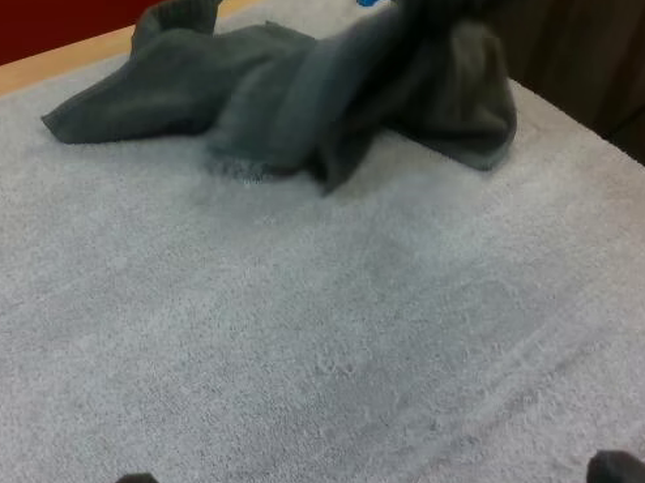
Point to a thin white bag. I don't see any thin white bag in this image.
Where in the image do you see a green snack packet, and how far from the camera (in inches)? This photo doesn't show any green snack packet.
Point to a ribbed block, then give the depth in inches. The camera can't see the ribbed block from here.
